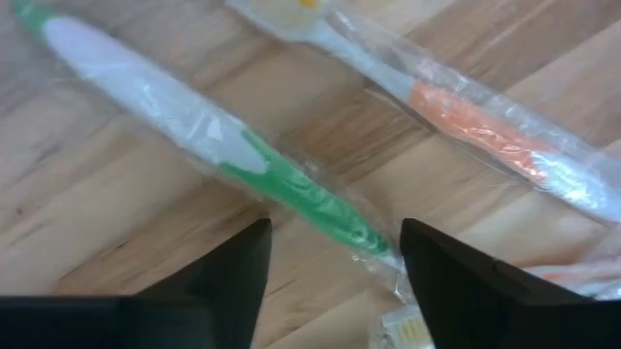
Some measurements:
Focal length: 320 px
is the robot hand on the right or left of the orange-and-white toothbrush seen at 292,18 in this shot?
right
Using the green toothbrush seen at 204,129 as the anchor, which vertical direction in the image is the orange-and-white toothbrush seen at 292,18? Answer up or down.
up
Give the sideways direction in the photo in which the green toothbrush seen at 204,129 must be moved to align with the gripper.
right
